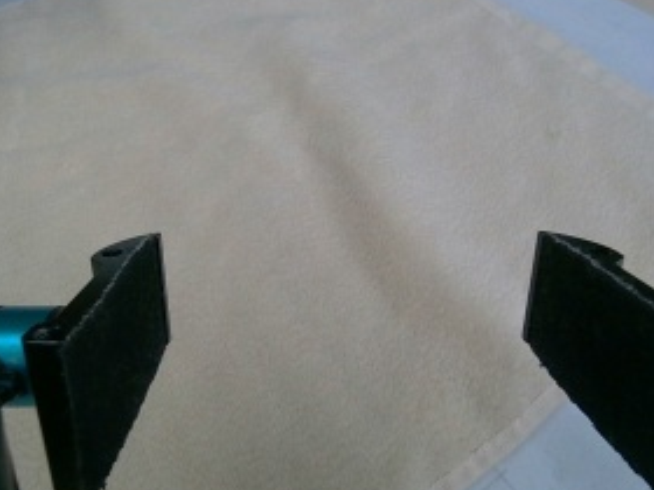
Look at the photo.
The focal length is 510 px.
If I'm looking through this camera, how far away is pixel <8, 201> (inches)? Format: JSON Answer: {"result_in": 8.3}
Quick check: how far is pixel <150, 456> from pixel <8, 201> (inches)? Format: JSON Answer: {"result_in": 5.2}
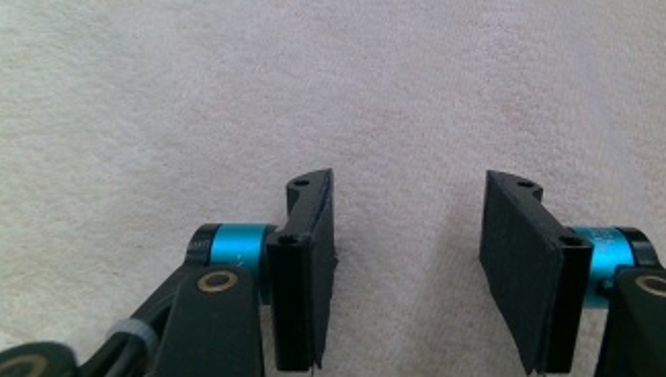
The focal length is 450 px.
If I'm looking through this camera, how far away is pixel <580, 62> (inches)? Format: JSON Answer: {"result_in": 6.1}
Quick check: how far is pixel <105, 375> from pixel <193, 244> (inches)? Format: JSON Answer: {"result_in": 1.1}
